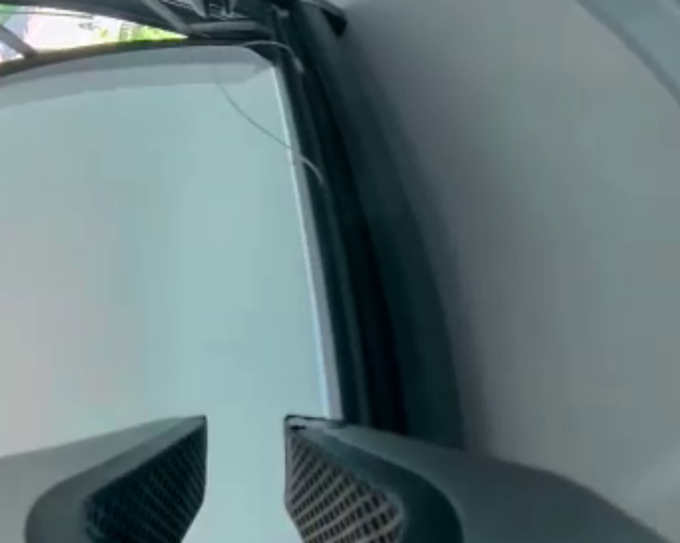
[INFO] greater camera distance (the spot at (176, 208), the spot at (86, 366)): the spot at (176, 208)
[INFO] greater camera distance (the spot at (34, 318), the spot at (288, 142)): the spot at (288, 142)
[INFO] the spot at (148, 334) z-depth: 10.6 inches
